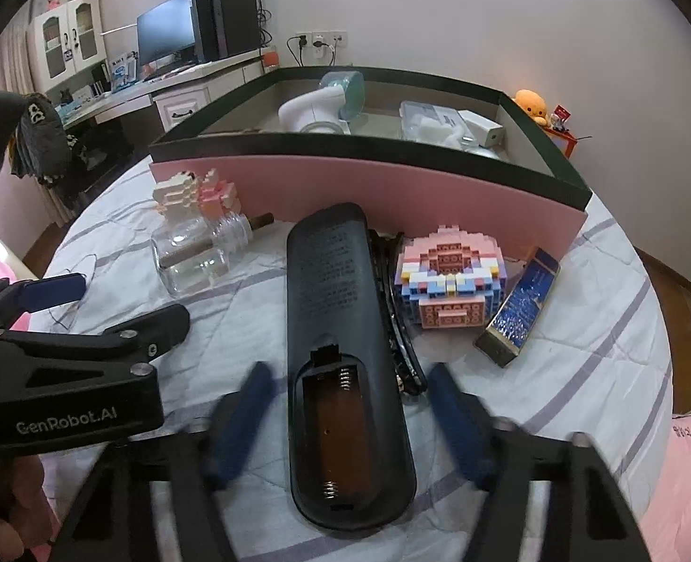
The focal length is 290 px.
the black remote camera range:
0.11 m
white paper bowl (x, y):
White paper bowl not visible
the spot at pixel x=489, y=426 depth from viewpoint:
0.07 m
